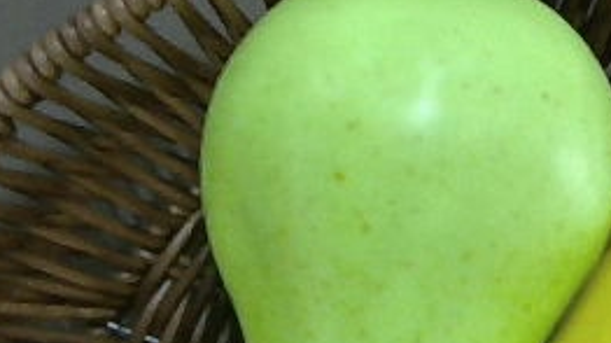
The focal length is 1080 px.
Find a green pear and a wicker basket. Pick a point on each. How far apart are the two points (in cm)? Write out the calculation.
Green pear: at (413, 129), depth: about 15.4 cm
Wicker basket: at (40, 248), depth: about 20.7 cm
Gap across the image: about 7.9 cm
Depth gap = 20.7 - 15.4 = 5.3 cm
Distance = sqrt(gap across the image^2 + depth gap^2) = sqrt(7.9^2 + 5.3^2) = 9.5 cm
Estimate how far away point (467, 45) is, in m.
0.160
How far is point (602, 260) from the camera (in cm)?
16.6
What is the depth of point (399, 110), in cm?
15.4
